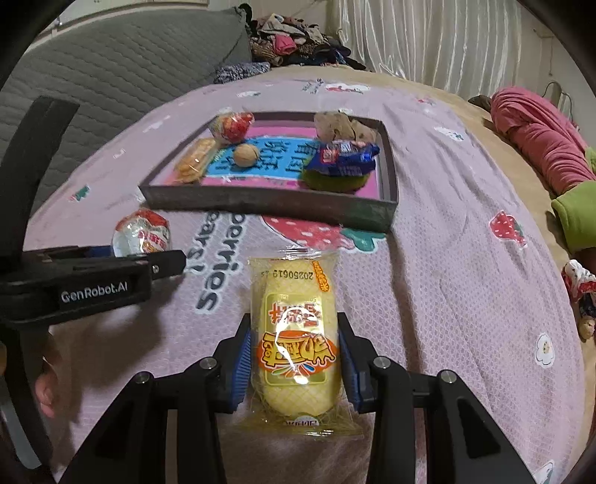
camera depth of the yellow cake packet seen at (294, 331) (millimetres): 96
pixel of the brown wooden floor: not in this picture
